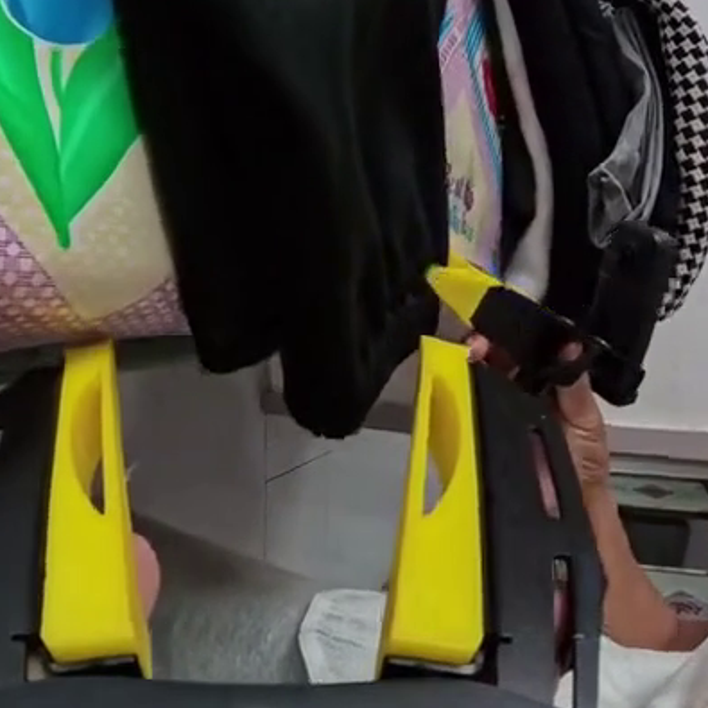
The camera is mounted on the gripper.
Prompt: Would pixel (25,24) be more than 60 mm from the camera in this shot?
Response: Yes

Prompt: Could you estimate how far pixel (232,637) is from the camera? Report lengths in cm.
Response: It's about 29.1 cm away.

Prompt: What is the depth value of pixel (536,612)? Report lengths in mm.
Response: Around 70 mm.

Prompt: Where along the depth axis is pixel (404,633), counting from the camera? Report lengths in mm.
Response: Close to 66 mm.

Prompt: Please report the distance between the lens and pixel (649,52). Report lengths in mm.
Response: I'd say 547 mm.

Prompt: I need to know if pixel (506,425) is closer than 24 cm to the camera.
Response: Yes

